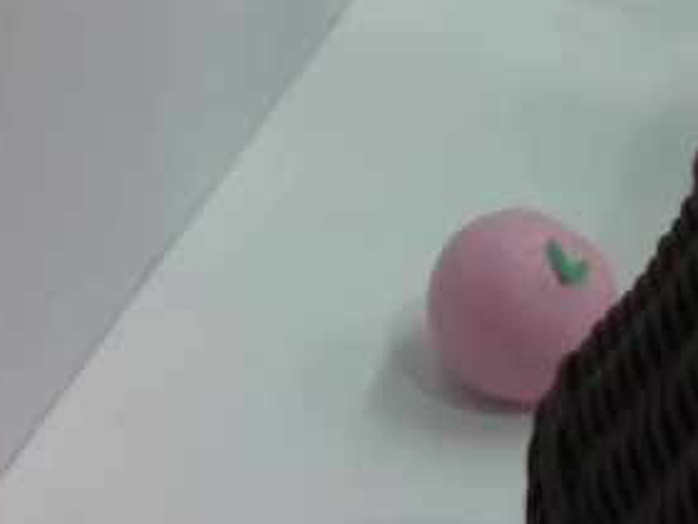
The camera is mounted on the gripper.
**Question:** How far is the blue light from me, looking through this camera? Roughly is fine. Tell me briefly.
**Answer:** I can't find the blue light in this picture.

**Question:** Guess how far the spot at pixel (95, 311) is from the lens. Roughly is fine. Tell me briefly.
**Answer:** Somewhere near 562 millimetres.

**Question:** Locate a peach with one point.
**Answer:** (512, 306)

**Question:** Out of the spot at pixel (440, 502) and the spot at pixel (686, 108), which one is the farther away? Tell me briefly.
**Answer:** It's the spot at pixel (686, 108).

